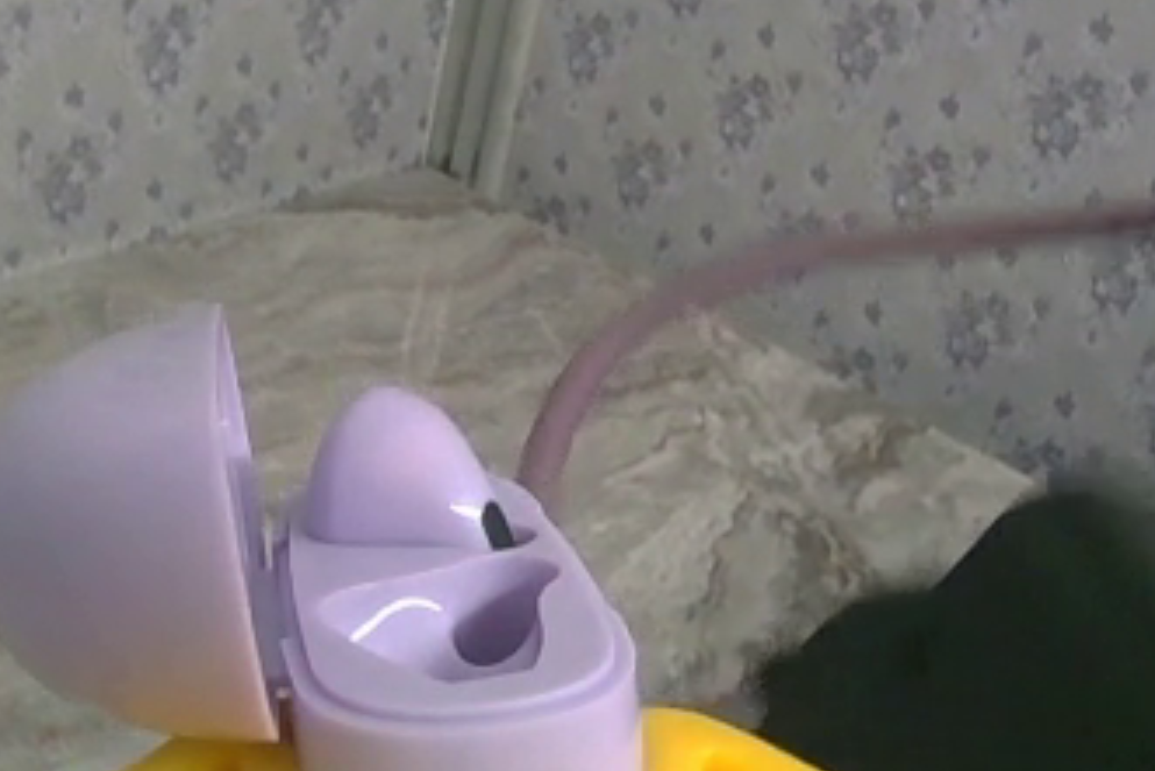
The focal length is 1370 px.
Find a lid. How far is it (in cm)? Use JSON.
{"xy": [109, 500], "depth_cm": 7.2}
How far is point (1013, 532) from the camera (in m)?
0.147
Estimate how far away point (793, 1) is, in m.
0.791
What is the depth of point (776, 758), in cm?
8.1
